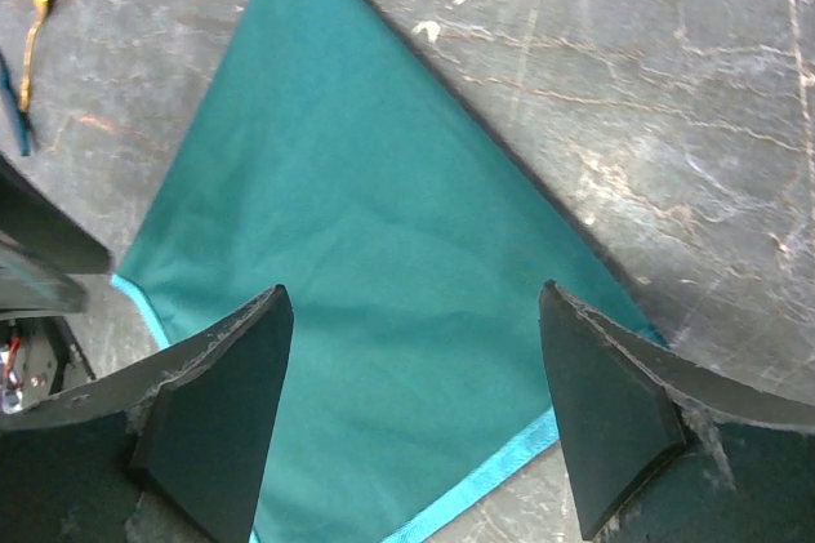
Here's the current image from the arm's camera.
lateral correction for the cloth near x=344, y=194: Left by 1.3 inches.
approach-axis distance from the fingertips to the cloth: 3.5 inches.
